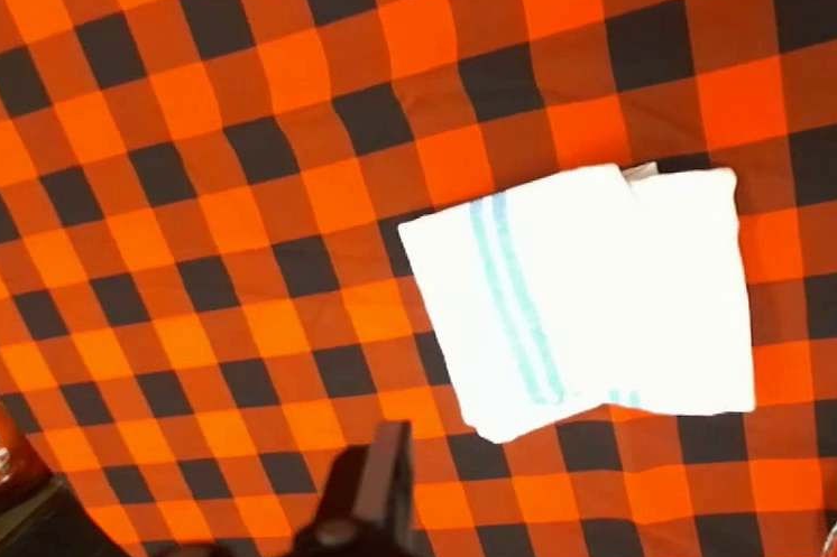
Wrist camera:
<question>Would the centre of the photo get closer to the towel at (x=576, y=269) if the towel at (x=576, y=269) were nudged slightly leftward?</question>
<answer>yes</answer>
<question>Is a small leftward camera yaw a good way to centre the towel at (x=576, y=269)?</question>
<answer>no</answer>
